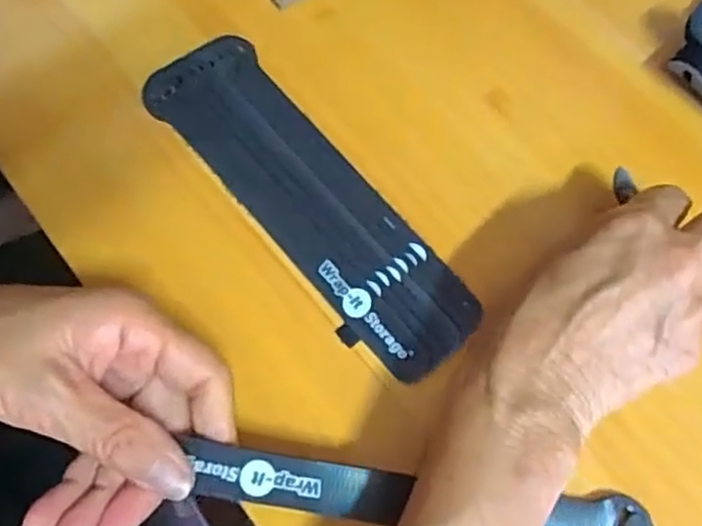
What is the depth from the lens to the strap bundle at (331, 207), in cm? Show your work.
Edges: (176, 59), (444, 358)
Physical span across the view ≈ 19.4 cm
Apparent span = sqrt((444 - 176)^2 + (358 - 59)^2) = 402 px
Focal length ≈ 690 px
Depth = focal length * physical span / apparent span = 690 * 19.4 / 402 = 33.3 cm
